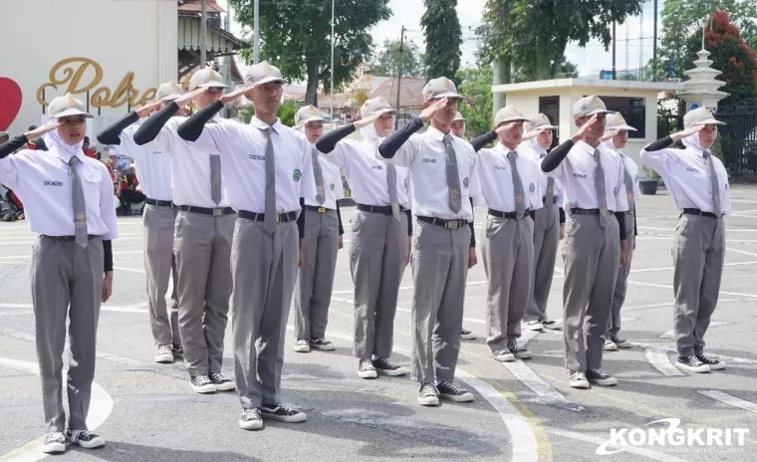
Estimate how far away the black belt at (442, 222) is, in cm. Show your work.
Opposite edges: (416, 219), (469, 223)
Physical span ~ 40.7 cm
Span in pixels = sqrt((469 - 416)**2 + (223 - 219)**2) = 53 px
Focal length ~ 1060 px
Depth = focal length * physical span / span in pixels = 1060 * 40.7 / 53 = 814.0 cm
